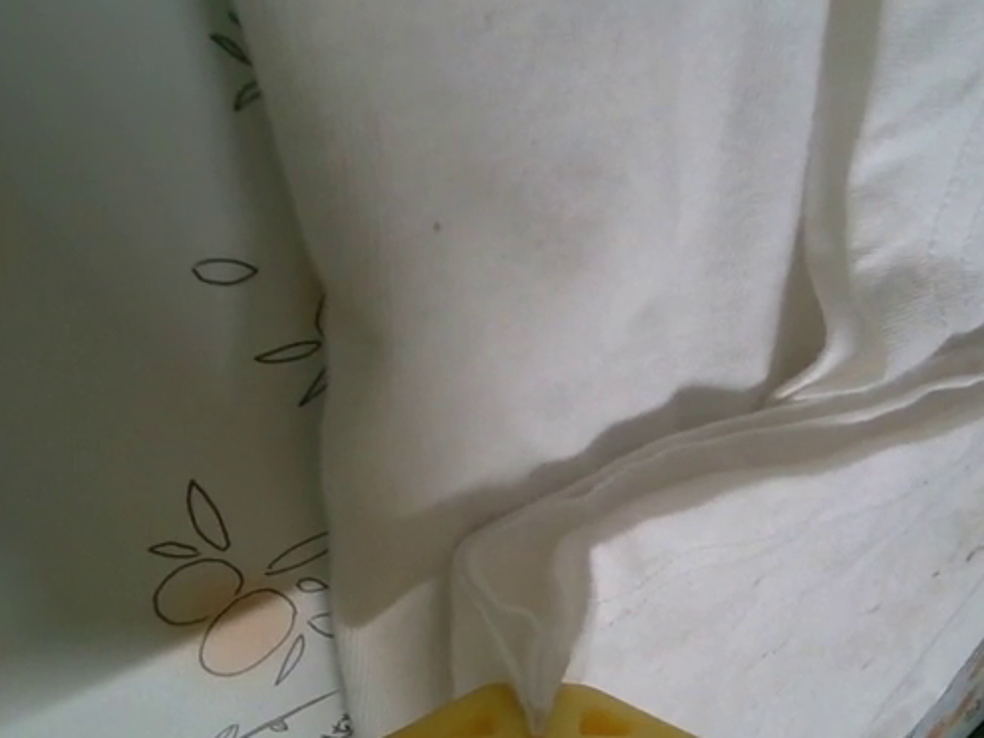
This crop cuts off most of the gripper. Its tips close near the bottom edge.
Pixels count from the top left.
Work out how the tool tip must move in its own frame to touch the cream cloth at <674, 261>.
right: 1.9cm, then up: 4.8cm, then forward: 3.5cm

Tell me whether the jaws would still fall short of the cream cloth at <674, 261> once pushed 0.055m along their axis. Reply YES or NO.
NO

